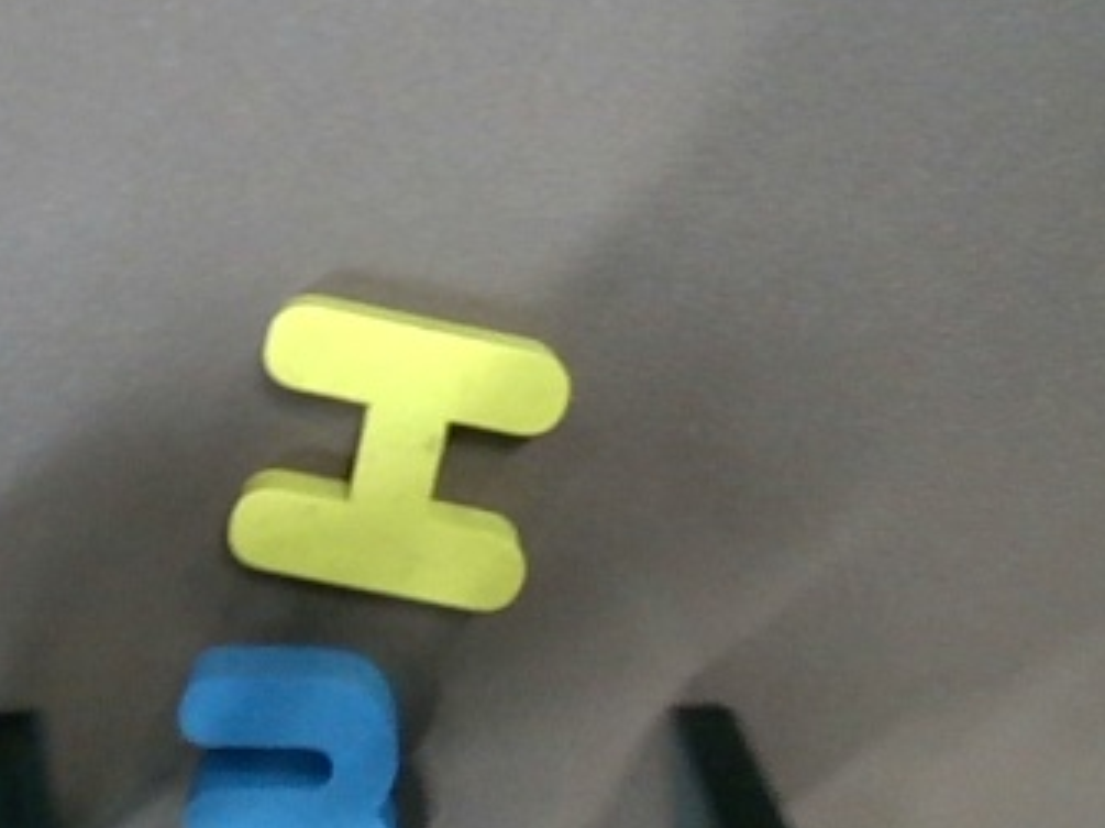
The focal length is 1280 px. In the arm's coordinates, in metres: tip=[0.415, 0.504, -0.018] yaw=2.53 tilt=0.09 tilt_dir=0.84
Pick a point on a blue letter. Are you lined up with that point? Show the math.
Blue letter: at (298, 816)
Where the gripper would land: (361, 743)
Gap right in the picture ≈ -0.005 m
Gap up in the picture ≈ 0.004 m
Picture right, in the arm's axes = (cos(yaw), sin(yaw)) = (cos(2.53), sin(2.53)) = (-0.819, 0.574)
Picture up, in the arm's axes = (-sin(yaw), cos(yaw)) = (-0.574, -0.819)
Move = gap right × picture right + gap up × picture up = -0.005 × (-0.819, 0.574) + 0.004 × (-0.574, -0.819) = (0.002, -0.006) m
Goal = tip + move = (0.415, 0.504) + (0.002, -0.006) = (0.417, 0.498) m
Distance to move = √(0.002² + (-0.006)²) = 0.006 m
Lined up (within 0.02 m)? 0.006 < 0.02, so yes
